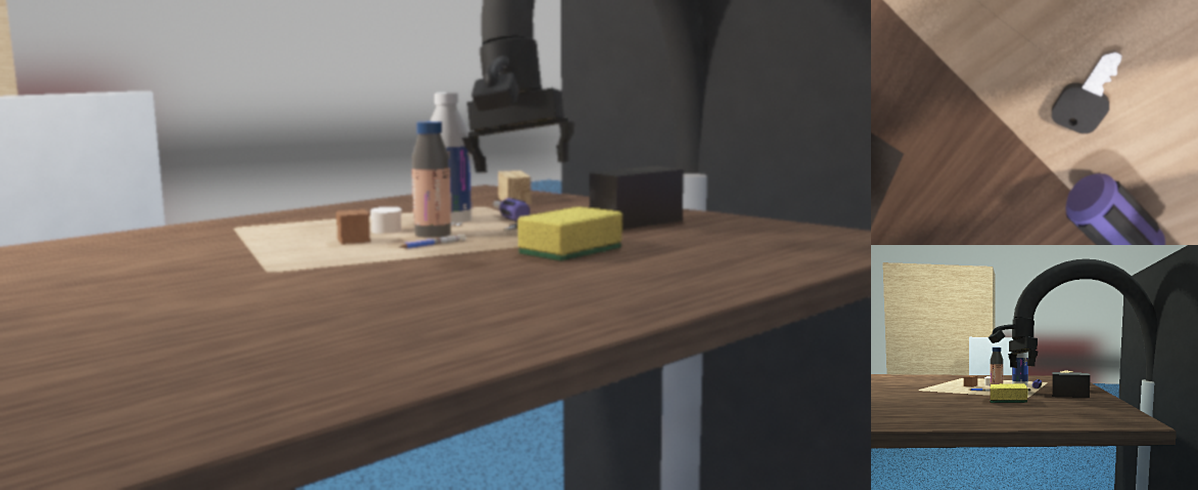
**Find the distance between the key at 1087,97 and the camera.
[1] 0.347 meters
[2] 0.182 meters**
2

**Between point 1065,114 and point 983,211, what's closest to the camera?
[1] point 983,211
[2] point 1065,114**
2

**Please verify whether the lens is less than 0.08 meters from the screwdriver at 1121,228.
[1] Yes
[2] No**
2

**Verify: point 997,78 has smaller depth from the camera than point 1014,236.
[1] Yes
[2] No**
1

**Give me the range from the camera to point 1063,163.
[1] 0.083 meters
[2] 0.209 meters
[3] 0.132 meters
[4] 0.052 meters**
2

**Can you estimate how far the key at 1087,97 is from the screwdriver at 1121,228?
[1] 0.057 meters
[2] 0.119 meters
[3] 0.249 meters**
1

